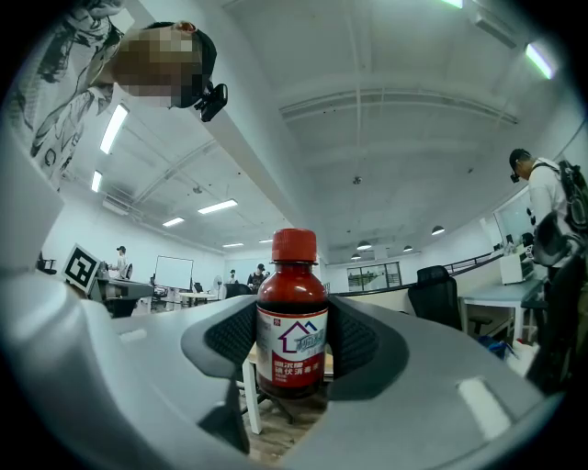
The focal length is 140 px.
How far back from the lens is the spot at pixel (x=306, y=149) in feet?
8 ft

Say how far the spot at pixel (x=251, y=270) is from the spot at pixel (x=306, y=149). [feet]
20 ft

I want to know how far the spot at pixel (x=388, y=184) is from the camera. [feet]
11 ft

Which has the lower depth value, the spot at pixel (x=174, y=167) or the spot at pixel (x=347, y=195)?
the spot at pixel (x=174, y=167)

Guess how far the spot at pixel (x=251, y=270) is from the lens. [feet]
22 ft

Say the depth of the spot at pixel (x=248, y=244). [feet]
23 ft

